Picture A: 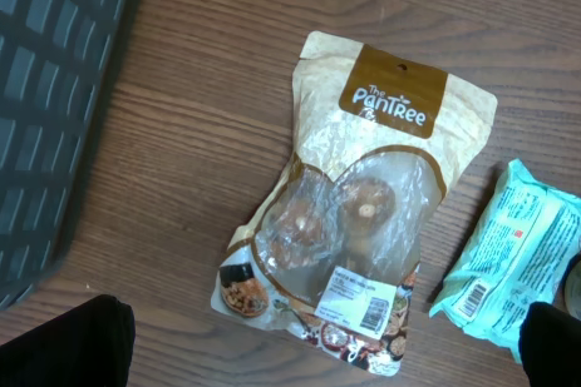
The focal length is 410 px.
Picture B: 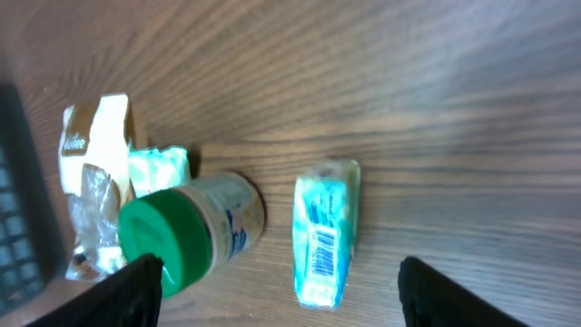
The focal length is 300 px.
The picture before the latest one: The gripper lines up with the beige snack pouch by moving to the right.
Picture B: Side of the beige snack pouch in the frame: left.
